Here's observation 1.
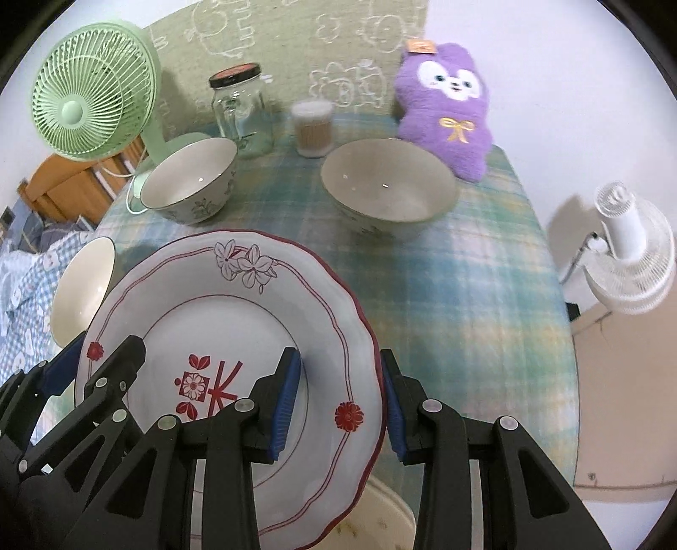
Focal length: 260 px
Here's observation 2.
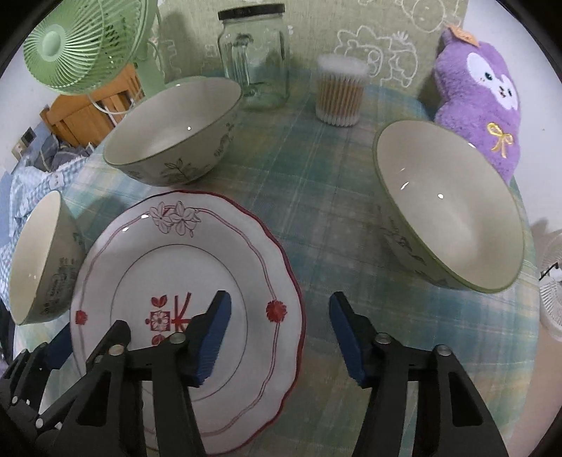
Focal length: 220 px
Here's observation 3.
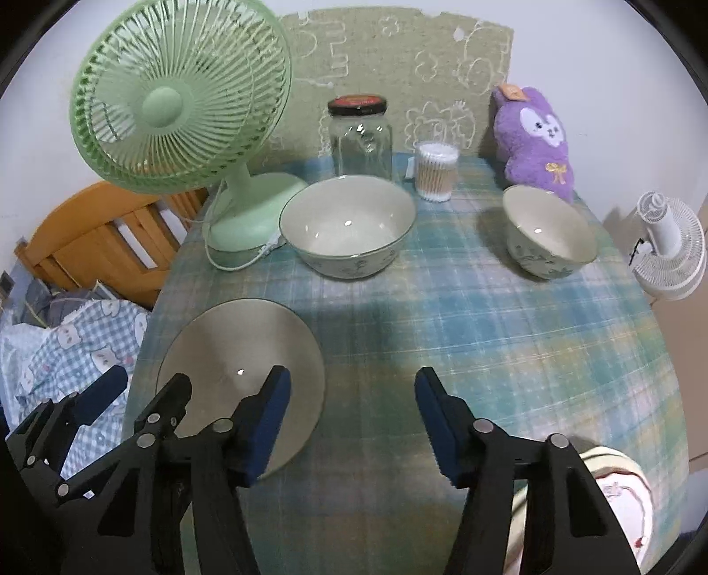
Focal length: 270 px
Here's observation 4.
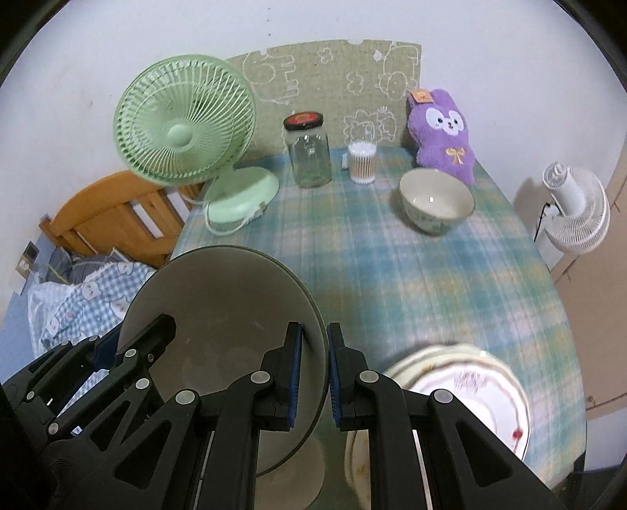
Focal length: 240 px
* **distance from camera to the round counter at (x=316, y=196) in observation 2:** 17.2 centimeters
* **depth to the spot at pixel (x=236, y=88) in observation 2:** 13.9 centimeters
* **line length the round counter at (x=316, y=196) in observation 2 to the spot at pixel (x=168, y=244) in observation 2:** 12.1 centimeters
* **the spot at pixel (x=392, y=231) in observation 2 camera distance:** 10.0 centimeters
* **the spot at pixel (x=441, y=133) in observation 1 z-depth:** 26.3 centimeters
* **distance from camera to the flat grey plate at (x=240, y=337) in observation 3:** 19.1 centimeters
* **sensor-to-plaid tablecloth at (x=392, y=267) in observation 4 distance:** 33.6 centimeters
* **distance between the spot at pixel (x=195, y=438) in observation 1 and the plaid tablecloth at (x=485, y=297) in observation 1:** 25.7 centimeters
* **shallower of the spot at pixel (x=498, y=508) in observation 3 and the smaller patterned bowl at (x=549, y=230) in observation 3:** the spot at pixel (x=498, y=508) in observation 3
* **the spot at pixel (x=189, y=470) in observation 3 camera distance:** 6.1 centimeters
